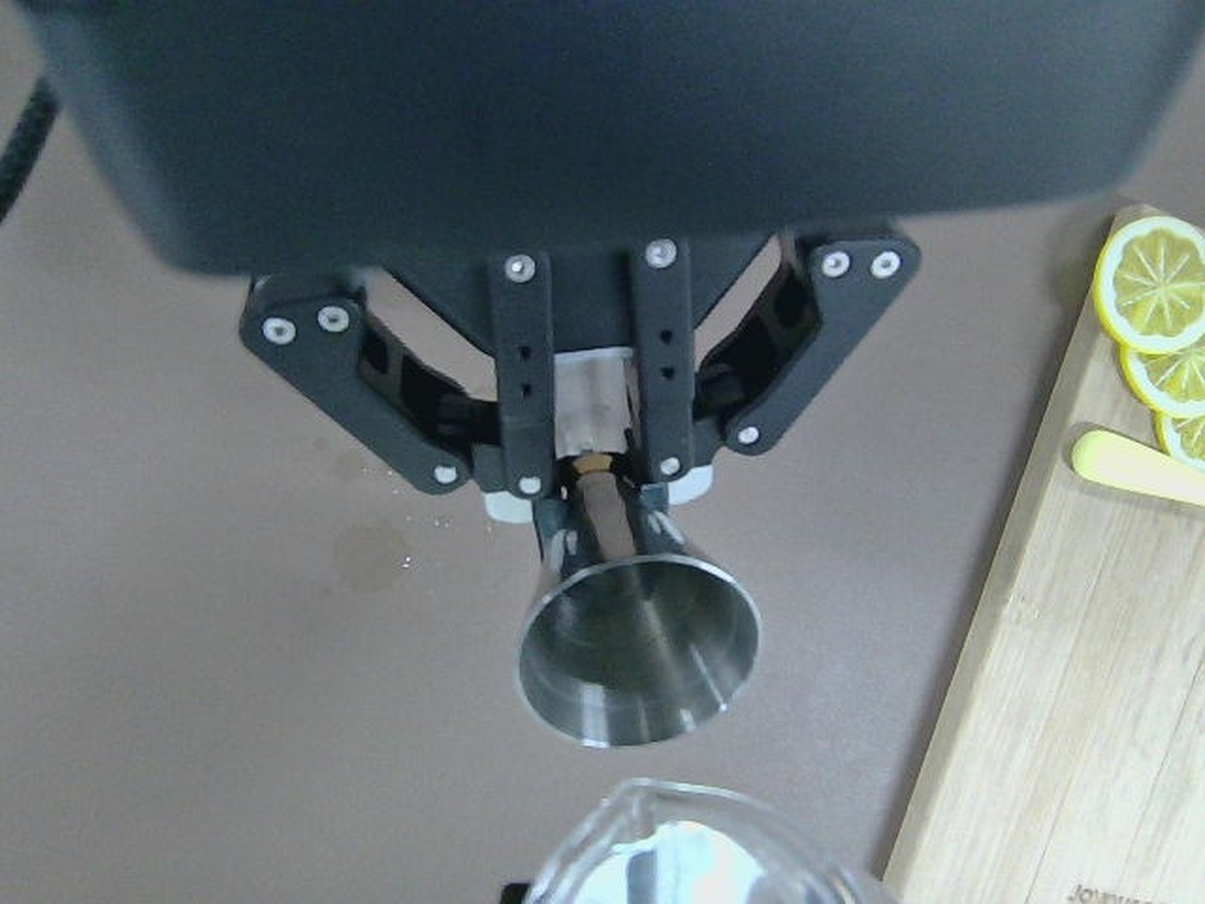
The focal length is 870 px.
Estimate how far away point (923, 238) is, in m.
0.380
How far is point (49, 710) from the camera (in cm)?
34.0
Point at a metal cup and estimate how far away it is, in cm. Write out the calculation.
Position in the image: (637, 648)
Opposite edges: (537, 714), (694, 547)
Span in the image = √((694 - 537)² + (714 - 547)²) = 229 px
Real span ≈ 5.1 cm
Depth = focal length · real span / span in the image = 870 · 5.1 / 229 = 19.4 cm
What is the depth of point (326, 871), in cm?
36.4
